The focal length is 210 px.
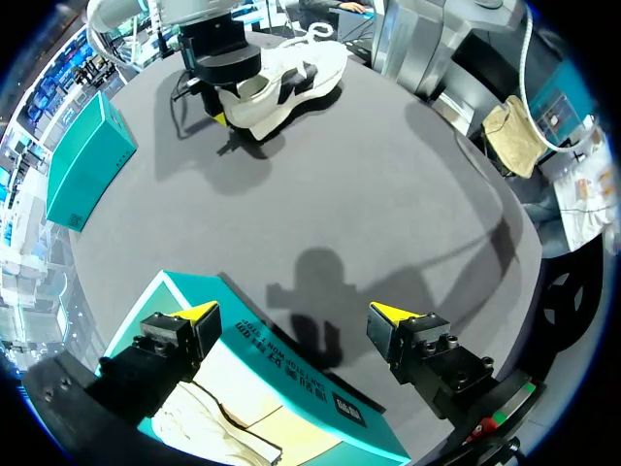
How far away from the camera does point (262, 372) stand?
0.147 meters

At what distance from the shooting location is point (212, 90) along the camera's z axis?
225mm

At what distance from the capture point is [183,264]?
29.7 cm

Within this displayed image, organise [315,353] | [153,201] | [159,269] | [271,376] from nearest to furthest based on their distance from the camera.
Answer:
[271,376], [315,353], [159,269], [153,201]

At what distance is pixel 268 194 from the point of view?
32.5cm

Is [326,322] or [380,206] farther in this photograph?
[380,206]

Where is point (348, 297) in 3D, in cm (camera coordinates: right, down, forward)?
(6.5, 9.5, 28.7)

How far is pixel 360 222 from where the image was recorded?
0.314 m

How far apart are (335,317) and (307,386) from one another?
0.118 meters

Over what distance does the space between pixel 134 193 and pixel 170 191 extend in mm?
116

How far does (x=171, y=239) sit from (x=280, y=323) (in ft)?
0.773

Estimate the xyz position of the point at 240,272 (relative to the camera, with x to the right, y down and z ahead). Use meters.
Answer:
(-0.097, 0.060, 0.296)

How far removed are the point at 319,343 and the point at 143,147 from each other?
1.889 feet

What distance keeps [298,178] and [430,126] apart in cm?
34.5

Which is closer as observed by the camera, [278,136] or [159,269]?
[159,269]

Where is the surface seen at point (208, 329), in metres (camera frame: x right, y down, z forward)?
(-0.048, 0.048, 0.086)

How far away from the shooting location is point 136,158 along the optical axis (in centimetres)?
35.5

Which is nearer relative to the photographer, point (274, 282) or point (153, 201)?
point (274, 282)

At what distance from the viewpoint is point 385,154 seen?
0.345 metres

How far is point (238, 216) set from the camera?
31.7 centimetres

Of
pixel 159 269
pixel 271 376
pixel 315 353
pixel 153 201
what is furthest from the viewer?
pixel 153 201

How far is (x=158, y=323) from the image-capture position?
6.0 centimetres

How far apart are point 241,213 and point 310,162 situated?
0.476ft
